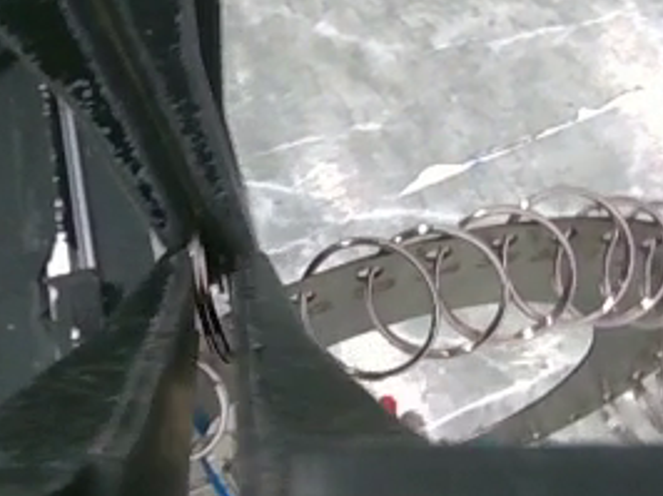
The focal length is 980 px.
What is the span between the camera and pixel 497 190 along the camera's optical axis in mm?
343

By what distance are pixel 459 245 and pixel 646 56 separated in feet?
0.685

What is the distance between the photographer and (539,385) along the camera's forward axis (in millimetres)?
315

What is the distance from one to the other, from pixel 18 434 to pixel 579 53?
305 millimetres

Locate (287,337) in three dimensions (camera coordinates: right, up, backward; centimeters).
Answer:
(-0.5, -0.9, -10.6)

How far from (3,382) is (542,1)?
256 millimetres

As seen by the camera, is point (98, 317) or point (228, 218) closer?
point (228, 218)

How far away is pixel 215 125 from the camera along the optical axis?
0.459 feet

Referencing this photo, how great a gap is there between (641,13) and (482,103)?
6.3cm

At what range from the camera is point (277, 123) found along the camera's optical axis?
0.387 m

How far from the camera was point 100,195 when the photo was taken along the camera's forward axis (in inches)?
16.15

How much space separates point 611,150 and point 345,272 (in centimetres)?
20.0

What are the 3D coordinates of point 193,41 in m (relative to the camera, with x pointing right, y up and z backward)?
(-0.019, 0.029, -0.132)

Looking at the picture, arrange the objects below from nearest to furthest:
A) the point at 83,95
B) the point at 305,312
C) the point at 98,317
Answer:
the point at 83,95, the point at 305,312, the point at 98,317

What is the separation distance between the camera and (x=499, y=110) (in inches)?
13.91

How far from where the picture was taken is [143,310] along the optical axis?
115mm

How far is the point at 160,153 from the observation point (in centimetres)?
14.0

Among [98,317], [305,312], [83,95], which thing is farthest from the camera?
[98,317]

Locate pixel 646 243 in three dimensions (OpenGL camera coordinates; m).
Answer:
(0.055, 0.001, -0.179)

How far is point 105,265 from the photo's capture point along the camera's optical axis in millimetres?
396

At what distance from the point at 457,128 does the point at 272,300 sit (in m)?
0.248
